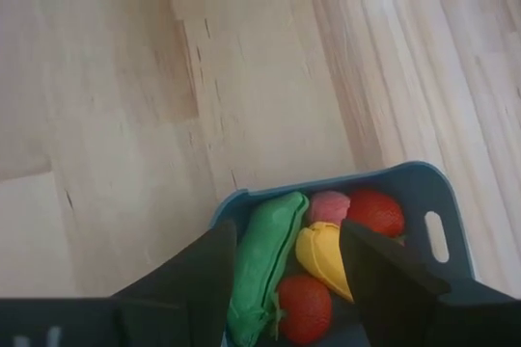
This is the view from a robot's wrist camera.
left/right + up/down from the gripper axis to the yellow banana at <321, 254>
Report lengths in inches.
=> 0.9 in right, 2.0 in down
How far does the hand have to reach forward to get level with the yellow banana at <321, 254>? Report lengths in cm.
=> 5.9 cm
